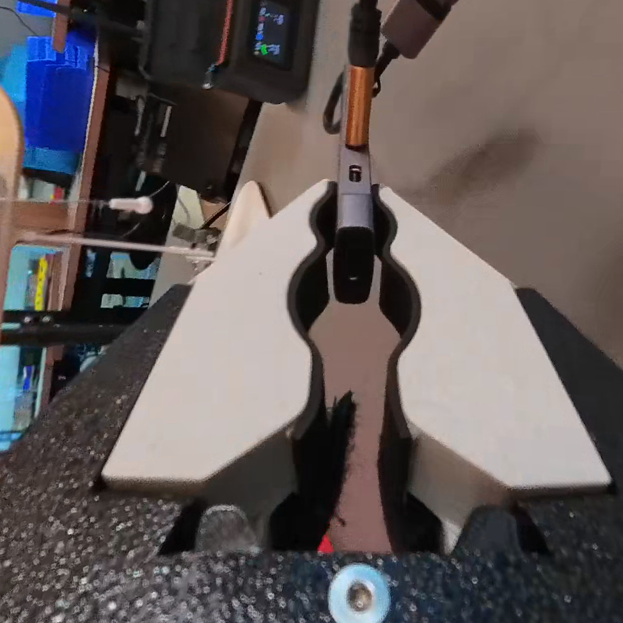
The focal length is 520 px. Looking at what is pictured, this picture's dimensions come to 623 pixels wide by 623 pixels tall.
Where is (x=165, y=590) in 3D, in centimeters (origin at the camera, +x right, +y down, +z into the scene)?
(-1.3, 2.6, 5.6)

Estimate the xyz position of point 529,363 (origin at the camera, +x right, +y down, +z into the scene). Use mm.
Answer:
(34, 7, 79)

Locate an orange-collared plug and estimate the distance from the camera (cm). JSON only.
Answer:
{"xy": [357, 105], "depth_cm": 12.0}

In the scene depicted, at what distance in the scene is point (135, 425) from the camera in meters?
0.07

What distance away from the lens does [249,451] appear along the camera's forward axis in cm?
7.1

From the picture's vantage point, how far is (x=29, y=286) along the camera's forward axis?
2751mm

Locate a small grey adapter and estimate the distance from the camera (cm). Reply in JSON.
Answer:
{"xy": [352, 244], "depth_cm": 11.0}

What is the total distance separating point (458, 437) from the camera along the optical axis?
71 mm

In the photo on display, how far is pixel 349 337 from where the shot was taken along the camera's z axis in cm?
25.0

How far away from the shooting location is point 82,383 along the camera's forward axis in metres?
0.08

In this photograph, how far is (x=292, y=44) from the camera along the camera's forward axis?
0.950ft

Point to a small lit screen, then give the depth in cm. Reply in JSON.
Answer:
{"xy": [265, 25], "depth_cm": 28.0}

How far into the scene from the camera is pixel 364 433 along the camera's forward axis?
235 millimetres
